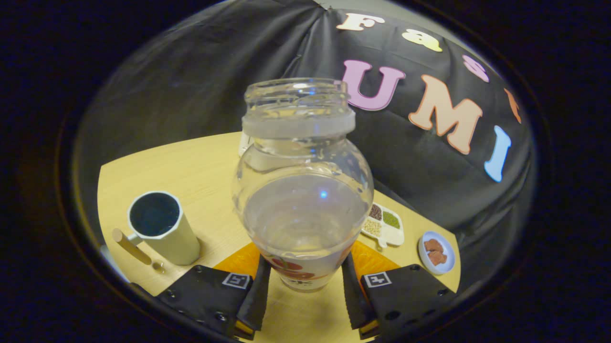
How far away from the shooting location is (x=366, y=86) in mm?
612

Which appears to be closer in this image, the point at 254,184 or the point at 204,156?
the point at 254,184

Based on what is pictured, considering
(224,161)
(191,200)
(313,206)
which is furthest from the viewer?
(224,161)

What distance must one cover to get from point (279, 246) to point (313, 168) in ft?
0.142

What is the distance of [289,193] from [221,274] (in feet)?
0.249

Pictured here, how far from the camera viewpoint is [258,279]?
0.074 meters

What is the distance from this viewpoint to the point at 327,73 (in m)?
0.700

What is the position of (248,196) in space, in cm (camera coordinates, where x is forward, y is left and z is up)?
(6.4, 2.7, -1.0)

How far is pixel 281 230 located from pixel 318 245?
18 mm

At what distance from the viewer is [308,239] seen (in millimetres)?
64

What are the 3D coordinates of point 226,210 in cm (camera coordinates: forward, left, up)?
(30.3, 18.3, -8.4)

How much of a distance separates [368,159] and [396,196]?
25.2cm

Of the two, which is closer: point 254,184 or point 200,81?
point 254,184

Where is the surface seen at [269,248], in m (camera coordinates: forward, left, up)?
(0.068, 0.019, -0.040)

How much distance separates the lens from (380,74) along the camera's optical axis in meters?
0.543

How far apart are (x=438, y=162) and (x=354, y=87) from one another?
0.574 metres

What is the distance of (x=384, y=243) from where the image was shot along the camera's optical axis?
1.000 feet

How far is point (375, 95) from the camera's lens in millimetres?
602

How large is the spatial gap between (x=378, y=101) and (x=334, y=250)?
2.517 ft

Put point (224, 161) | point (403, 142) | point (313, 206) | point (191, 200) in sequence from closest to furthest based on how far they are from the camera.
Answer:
point (313, 206), point (191, 200), point (224, 161), point (403, 142)

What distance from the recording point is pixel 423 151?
1.793 ft

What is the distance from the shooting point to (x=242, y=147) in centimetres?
41.2

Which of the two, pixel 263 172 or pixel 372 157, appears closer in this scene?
pixel 263 172
